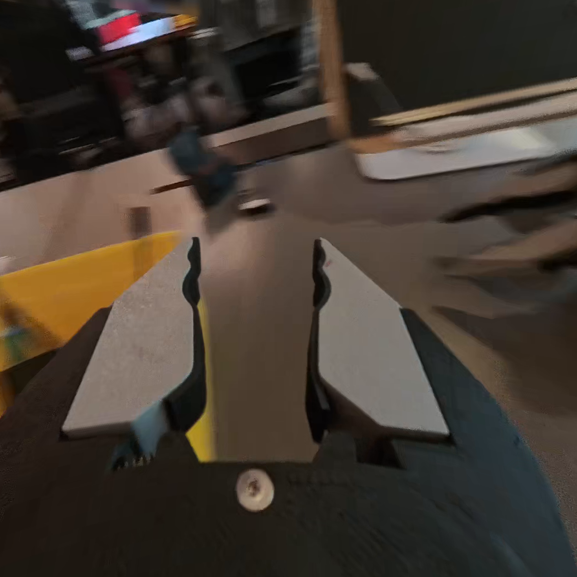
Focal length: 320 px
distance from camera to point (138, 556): 4.4 centimeters
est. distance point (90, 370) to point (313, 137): 57.2 centimeters
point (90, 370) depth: 7.0 centimeters
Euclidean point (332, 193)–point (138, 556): 44.5 centimeters
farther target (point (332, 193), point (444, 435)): point (332, 193)
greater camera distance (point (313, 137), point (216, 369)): point (313, 137)
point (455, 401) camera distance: 7.3 centimeters
